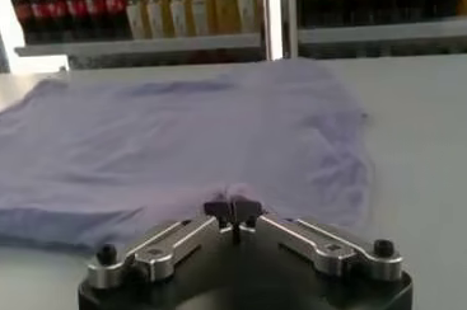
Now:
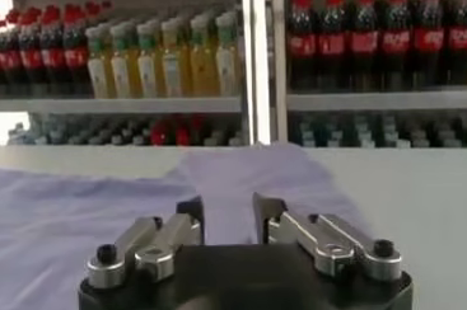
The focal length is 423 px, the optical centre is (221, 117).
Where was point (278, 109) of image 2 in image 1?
[290, 43]
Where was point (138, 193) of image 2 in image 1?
[197, 91]
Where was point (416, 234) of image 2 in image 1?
[382, 102]
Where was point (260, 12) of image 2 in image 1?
out of view
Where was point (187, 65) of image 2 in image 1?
[213, 7]
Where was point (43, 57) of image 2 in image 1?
[87, 5]
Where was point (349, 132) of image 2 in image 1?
hidden
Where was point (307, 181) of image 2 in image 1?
[313, 79]
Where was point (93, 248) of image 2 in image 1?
[178, 117]
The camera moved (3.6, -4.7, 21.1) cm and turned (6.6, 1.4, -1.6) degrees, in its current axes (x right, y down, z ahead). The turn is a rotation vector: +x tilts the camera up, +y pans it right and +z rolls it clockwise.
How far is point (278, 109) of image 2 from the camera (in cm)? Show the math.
In image 1: (290, 43)
Lens distortion: small
With the camera's turn undone = (290, 43) rotated by (-6.6, -1.4, 1.6) degrees = (280, 94)
Shift in y = 94 - 109 = -15 px
Pixels from centre = 94 - 117 = -23 px
Depth = (focal length * move down - pixels from centre * move ahead) / shift = (423 * (-4.7) - (-23) * 21.1) / (-15) = (-1988.1 - (-485.3)) / (-15) = -1502.8 / (-15) = 100.2 cm
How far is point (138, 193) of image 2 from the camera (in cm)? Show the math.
In image 1: (197, 91)
Lens distortion: small
With the camera's turn undone = (197, 91) rotated by (-6.6, -1.4, 1.6) degrees = (187, 139)
Shift in y = 139 - 193 = -54 px
Pixels from centre = 139 - 117 = 22 px
Depth = (focal length * move down - pixels from centre * move ahead) / shift = (423 * (-4.7) - 22 * 21.1) / (-54) = (-1988.1 - 464.2) / (-54) = -2452.3 / (-54) = 45.4 cm
